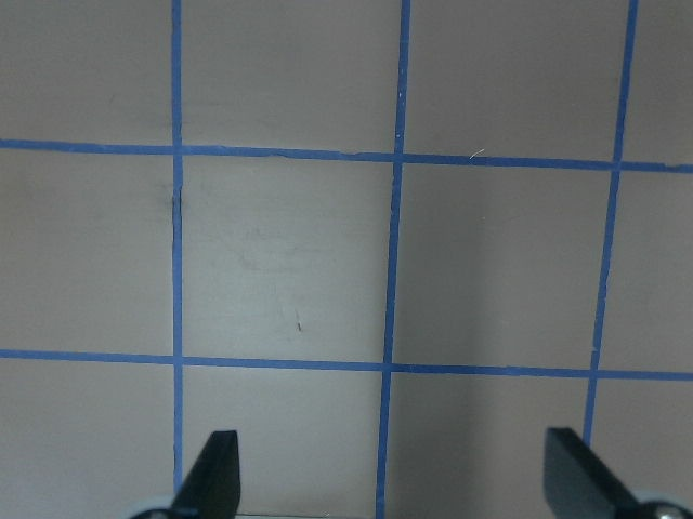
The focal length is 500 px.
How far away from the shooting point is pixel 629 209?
21.84 inches

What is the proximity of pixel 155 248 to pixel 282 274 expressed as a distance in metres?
0.143

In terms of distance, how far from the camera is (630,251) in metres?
0.561

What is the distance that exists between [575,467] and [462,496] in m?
0.532

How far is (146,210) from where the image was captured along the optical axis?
550 mm

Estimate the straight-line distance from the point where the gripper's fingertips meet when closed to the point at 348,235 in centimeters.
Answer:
40.5

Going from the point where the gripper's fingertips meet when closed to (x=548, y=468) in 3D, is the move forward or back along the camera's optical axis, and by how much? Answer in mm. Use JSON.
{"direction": "back", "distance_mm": 18}

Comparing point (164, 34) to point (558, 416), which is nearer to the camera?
point (164, 34)

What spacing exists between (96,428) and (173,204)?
0.279 metres

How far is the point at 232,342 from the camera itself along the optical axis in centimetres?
57.0

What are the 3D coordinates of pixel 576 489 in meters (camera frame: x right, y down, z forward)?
(0.056, 0.058, 0.125)

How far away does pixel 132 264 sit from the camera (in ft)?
1.830

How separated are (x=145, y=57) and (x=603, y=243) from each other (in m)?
0.538

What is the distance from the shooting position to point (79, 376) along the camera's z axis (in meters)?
0.574

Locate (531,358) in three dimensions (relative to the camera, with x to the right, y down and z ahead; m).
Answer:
(0.207, 0.115, 0.576)

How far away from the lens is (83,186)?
0.546 metres

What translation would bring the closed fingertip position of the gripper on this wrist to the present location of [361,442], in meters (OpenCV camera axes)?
(0.000, 0.158, 0.427)

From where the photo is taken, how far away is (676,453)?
1.945 ft

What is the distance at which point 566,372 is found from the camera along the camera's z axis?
57.8 centimetres

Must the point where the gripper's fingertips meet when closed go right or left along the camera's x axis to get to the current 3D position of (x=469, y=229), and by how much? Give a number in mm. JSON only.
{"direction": "right", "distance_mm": 119}

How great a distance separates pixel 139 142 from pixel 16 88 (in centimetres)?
14.1

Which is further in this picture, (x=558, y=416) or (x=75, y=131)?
(x=558, y=416)

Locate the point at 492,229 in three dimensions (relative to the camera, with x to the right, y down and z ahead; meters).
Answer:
(0.156, -0.032, 0.557)

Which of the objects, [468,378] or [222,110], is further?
[468,378]

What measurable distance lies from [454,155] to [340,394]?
0.299 meters
